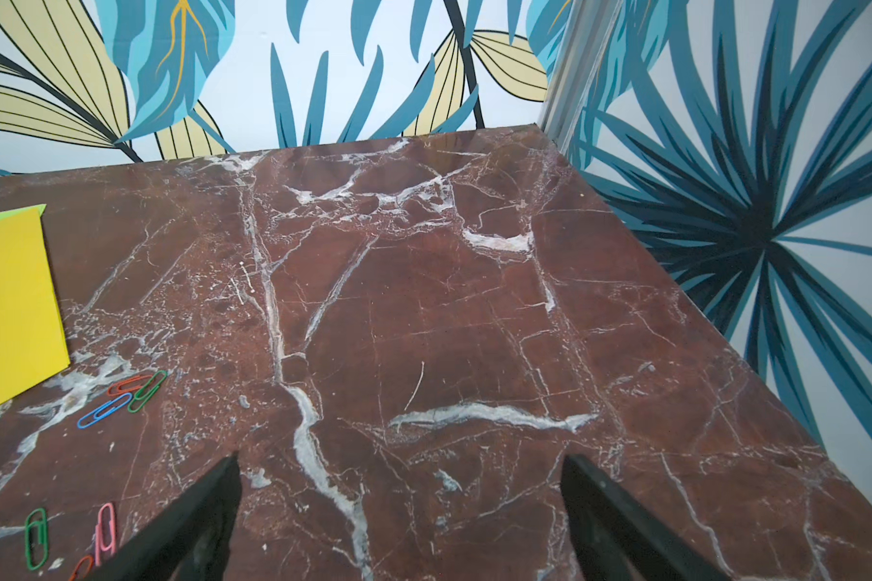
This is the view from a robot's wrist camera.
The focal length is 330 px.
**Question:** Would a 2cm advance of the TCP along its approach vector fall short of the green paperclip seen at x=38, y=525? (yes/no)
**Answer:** yes

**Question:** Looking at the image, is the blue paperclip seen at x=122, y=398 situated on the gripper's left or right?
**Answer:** Pretty sure it's left.

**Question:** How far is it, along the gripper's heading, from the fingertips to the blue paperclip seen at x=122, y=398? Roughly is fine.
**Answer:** Around 10cm to go.

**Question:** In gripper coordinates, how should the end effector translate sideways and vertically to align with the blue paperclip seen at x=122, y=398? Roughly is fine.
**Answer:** Go 18cm left and 7cm down.

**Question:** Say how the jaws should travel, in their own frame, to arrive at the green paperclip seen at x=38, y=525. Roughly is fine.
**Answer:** Go 19cm left, 9cm down and 4cm forward.

